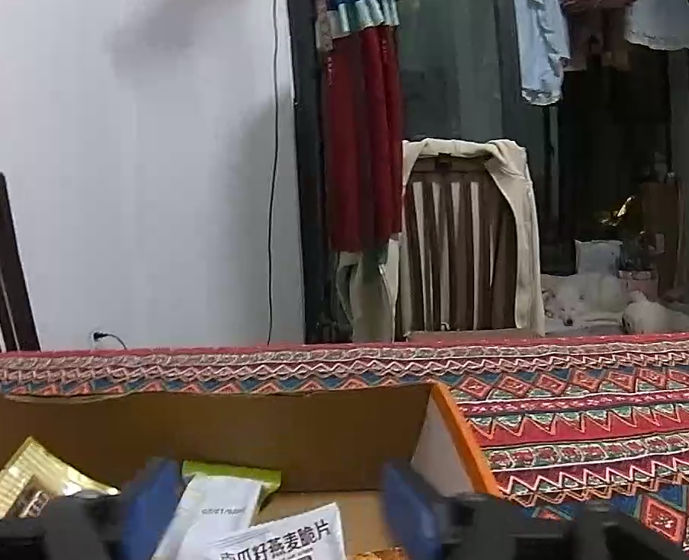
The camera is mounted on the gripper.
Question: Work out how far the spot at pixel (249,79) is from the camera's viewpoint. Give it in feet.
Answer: about 5.8 ft

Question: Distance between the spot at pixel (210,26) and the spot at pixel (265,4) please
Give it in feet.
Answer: about 0.6 ft

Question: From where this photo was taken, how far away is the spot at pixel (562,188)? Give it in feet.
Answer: about 11.1 ft

